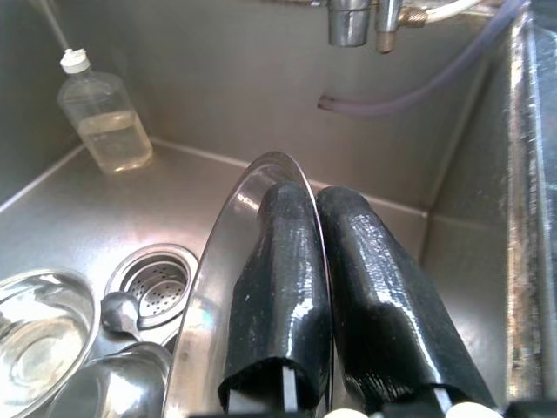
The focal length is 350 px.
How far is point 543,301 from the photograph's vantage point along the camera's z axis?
0.10m

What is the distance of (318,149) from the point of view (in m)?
0.41

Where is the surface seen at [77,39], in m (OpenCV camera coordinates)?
(-0.274, -0.221, 0.465)

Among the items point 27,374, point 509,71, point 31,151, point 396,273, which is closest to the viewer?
point 396,273

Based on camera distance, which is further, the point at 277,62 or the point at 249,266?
the point at 277,62

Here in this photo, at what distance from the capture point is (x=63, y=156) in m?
0.53

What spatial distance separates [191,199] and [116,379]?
261 mm

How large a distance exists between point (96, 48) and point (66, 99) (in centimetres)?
8.9

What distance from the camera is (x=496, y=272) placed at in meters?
0.13

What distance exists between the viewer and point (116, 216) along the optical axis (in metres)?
0.47

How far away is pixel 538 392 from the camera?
0.08 m

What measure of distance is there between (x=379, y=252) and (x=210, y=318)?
0.586 ft

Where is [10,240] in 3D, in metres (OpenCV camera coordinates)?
(-0.353, 0.050, 0.448)

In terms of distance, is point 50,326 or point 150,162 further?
point 150,162

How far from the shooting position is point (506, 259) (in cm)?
12.2

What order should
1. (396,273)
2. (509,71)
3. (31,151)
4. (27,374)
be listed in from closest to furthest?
(396,273), (509,71), (27,374), (31,151)

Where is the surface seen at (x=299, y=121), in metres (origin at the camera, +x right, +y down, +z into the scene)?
(0.023, -0.092, 0.392)

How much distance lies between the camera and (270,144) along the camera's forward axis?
0.44 meters

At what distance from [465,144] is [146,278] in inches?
14.13

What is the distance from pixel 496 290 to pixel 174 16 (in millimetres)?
395

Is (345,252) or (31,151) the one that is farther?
(31,151)

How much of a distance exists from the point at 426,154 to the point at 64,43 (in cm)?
49.1

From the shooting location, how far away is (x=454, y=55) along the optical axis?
27.4 centimetres
